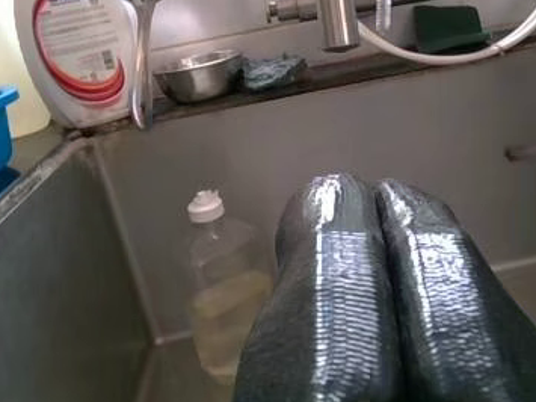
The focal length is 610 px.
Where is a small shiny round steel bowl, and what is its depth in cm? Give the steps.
Position in the image: (198, 77)
Endpoints: (160, 87), (240, 68)
Span in pixels = √((240 - 160)² + (87 - 68)²) = 82 px
True span ≈ 7.4 cm
Depth = focal length × true span / span in pixels = 610 × 7.4 / 82 = 55.0 cm
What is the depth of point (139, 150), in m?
0.56
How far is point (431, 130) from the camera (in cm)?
57.5
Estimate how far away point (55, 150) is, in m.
0.49
